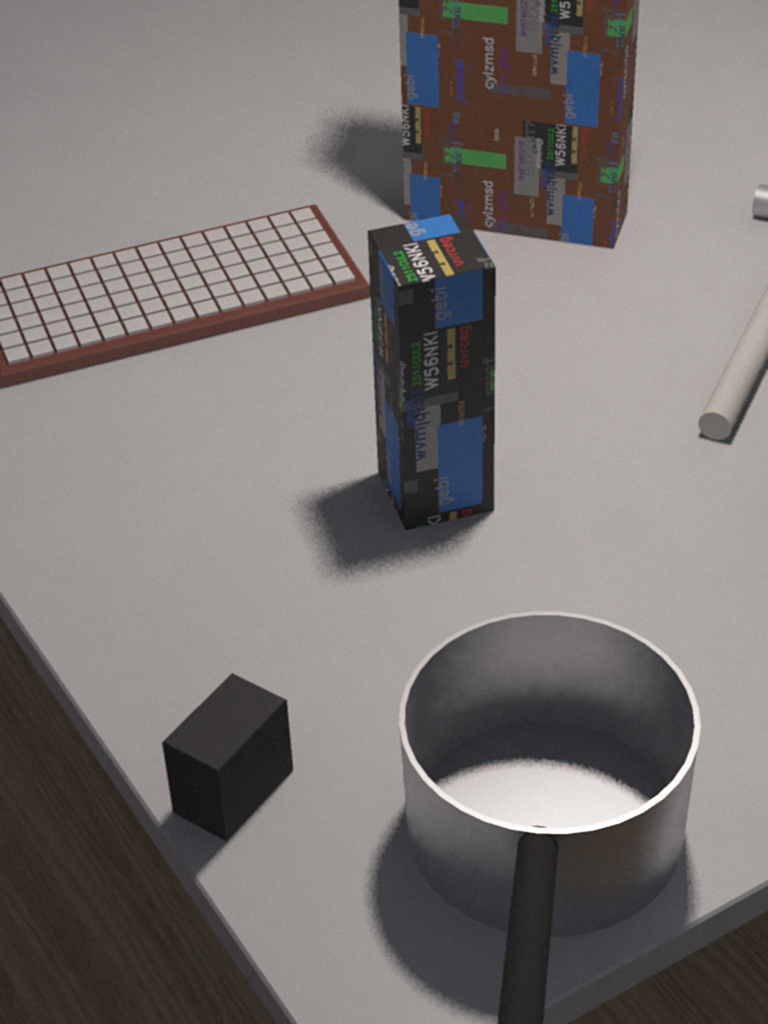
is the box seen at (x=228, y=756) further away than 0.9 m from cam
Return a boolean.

True

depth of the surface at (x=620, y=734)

Roughly 1.2 m.

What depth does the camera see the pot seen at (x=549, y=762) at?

1.2 m or so.

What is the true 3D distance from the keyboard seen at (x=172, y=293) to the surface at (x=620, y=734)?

The distance is about 0.6 m.

